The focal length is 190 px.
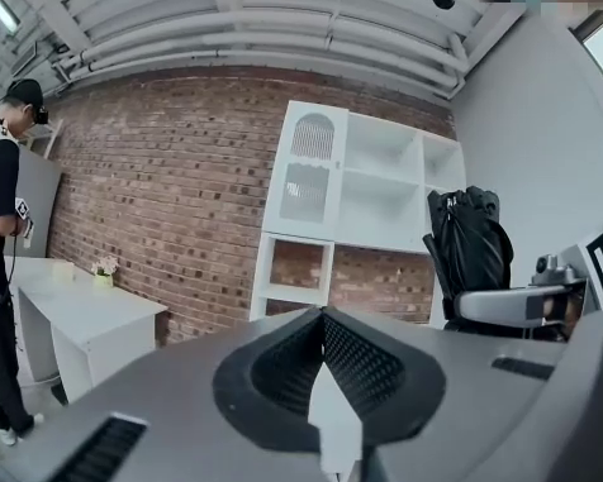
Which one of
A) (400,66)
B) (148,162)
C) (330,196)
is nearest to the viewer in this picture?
(330,196)

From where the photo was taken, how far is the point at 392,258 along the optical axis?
3.513ft

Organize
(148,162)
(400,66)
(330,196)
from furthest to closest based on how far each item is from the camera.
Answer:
1. (148,162)
2. (400,66)
3. (330,196)

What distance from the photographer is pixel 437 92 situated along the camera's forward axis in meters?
0.96

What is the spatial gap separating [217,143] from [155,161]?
468 mm

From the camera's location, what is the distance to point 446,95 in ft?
3.08

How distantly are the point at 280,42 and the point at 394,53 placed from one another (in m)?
0.78

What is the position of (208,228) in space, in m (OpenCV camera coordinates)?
(-0.537, -0.061, 1.050)

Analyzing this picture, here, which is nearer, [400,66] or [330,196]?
[330,196]

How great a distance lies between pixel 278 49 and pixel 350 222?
50.98 inches

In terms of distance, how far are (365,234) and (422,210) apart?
1.044ft

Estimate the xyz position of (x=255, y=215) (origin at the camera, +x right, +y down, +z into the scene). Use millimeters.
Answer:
(-262, -139, 1057)

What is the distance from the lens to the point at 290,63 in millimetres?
1046

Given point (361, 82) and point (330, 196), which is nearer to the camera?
point (330, 196)

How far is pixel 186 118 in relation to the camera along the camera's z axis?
1.06m

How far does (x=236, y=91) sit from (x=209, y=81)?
0.28 m

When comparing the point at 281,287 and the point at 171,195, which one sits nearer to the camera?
the point at 281,287

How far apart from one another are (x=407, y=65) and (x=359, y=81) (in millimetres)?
391

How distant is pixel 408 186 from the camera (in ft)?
2.64

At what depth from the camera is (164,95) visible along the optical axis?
41.66 inches

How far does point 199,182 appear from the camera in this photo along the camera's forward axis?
1054 mm

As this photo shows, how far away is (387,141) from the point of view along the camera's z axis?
0.91m

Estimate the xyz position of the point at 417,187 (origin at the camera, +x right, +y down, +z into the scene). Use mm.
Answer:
(552, -240, 784)
